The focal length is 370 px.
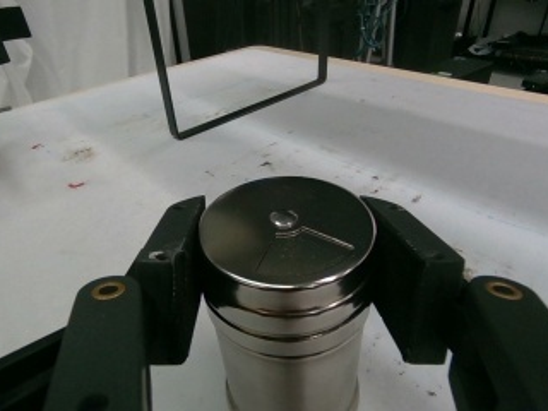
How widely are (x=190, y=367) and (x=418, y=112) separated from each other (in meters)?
0.30

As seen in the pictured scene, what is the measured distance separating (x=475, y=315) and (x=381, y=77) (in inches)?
16.11

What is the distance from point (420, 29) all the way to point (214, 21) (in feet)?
3.88

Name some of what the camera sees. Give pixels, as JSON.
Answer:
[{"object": "shiny steel canister", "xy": [288, 232]}]

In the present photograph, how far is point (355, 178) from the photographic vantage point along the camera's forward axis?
25.1cm

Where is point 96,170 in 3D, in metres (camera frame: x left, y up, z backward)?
(0.135, 0.027, -0.274)

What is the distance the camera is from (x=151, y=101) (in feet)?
1.30

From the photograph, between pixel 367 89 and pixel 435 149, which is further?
pixel 367 89

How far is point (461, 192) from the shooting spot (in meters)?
0.23

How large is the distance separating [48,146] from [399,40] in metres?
2.38

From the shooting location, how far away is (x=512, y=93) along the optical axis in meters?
0.37

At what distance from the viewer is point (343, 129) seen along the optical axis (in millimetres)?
317

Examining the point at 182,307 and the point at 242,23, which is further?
the point at 242,23

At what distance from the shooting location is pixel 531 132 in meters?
0.30

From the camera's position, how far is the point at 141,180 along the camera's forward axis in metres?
0.26

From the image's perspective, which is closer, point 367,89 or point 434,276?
point 434,276

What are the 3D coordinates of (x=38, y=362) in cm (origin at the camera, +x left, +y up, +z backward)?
(4.0, -2.7, -6.1)

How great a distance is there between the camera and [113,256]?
0.638 feet
